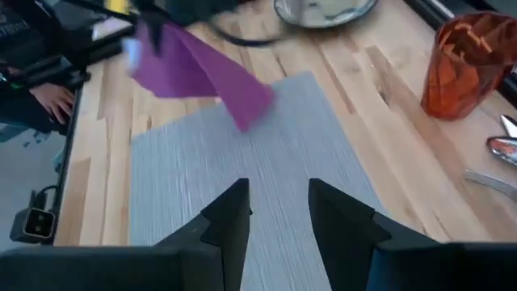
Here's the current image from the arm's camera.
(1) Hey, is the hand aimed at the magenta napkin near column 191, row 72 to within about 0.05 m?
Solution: No
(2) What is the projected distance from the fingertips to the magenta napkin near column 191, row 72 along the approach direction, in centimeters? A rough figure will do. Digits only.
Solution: 30
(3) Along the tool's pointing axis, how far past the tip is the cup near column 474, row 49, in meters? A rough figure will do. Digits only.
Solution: 0.27
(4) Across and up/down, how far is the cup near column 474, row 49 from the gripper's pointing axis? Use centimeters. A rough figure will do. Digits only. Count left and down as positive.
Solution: -28, -5
